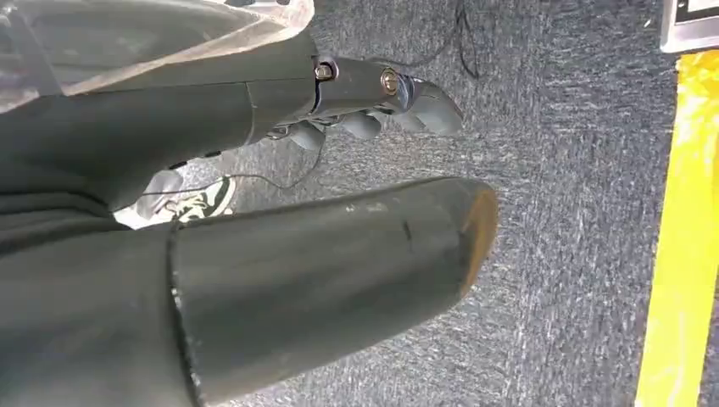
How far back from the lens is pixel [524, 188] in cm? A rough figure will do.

54

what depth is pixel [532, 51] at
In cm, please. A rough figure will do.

54

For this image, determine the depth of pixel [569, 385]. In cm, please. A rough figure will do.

49

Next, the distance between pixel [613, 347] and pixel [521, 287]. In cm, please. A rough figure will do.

13

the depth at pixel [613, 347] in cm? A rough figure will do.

46

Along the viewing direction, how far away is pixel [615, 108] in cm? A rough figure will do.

47

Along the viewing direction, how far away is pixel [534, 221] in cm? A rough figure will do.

53

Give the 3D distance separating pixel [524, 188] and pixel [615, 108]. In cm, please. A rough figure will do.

15

